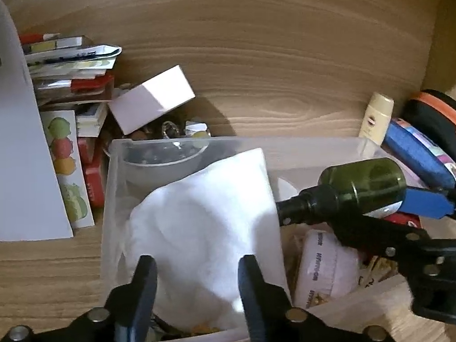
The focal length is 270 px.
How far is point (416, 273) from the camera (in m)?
0.074
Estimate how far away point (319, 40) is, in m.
0.283
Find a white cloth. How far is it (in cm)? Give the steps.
Pixel: (197, 224)
Edges: (129, 266), (279, 230)
Apparent span = sqrt((279 - 129)**2 + (266 - 230)**2) = 154 px
True span ~ 8.0 cm
Depth = focal length * true span / apparent span = 270 * 8.0 / 154 = 14.0 cm
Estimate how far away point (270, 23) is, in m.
0.263
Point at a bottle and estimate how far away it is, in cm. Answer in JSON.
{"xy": [378, 114], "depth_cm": 31.7}
